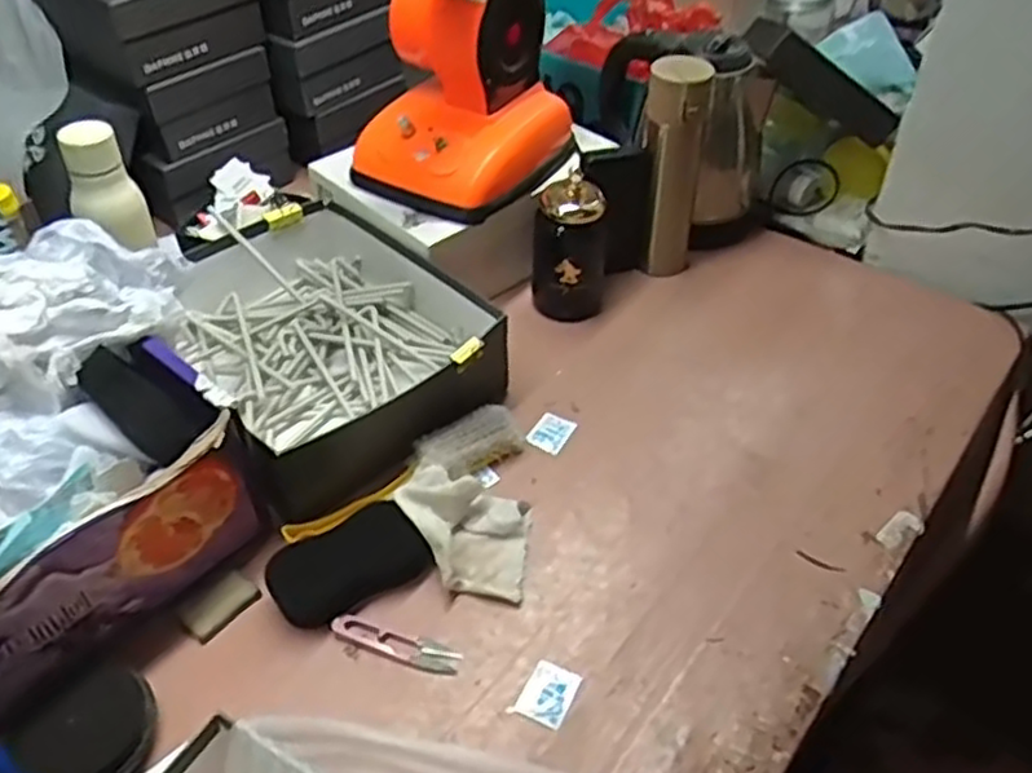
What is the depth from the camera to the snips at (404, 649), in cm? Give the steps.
Edge pixels: (330, 624), (457, 666)
Actual size across the view: about 10.3 cm
Size in pixels = sqrt((457 - 330)^2 + (666 - 624)^2) = 134 px
Focal length: about 850 px
Distance from the camera = focal length * actual size / size in pixels = 850 * 10.3 / 134 = 65.3 cm
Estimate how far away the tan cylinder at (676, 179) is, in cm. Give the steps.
Edge pixels: (683, 55), (652, 276)
Actual size across the view: about 24.6 cm
Size in pixels = sqrt((683 - 652)^2 + (276 - 55)^2) = 223 px
Distance from the camera = focal length * actual size / size in pixels = 850 * 24.6 / 223 = 93.8 cm
